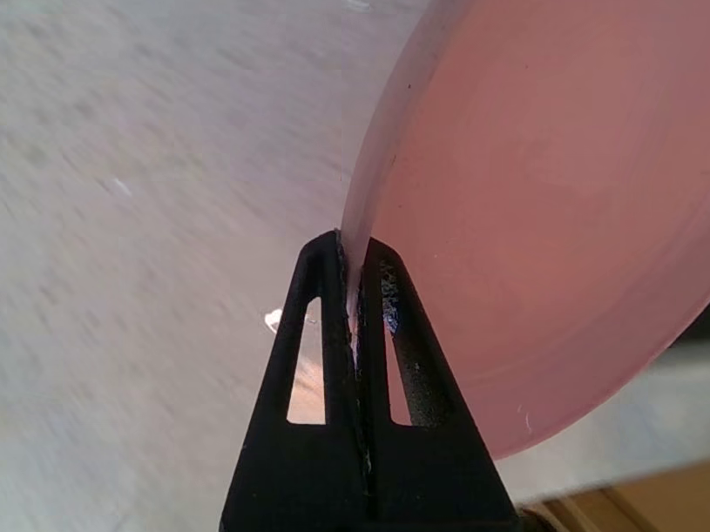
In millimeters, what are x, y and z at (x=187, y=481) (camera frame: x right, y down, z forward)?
(-69, 89, 225)

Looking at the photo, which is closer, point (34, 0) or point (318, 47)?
point (34, 0)

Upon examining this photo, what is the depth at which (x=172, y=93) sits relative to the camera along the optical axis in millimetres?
163

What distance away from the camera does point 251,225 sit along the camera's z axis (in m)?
0.20

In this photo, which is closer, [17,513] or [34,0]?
[34,0]

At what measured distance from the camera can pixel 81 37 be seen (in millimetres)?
145

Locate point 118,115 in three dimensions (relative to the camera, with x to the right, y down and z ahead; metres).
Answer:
(-0.069, -0.044, 0.158)

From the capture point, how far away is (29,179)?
0.503 ft

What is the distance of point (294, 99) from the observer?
0.18 metres

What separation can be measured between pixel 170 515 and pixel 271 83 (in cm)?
17.8

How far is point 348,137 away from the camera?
0.660ft

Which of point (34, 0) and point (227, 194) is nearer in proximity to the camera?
point (34, 0)

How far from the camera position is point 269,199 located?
19.6 centimetres

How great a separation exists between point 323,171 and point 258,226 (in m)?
0.03

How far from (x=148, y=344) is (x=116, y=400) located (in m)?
0.03

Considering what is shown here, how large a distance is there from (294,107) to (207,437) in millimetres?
132

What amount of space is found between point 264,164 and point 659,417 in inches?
13.11

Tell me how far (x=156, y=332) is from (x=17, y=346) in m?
0.04

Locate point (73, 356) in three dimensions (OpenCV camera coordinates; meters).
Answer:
(-0.095, 0.031, 0.181)

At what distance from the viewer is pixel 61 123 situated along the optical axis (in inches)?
5.96

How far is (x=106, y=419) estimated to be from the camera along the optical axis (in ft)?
0.64
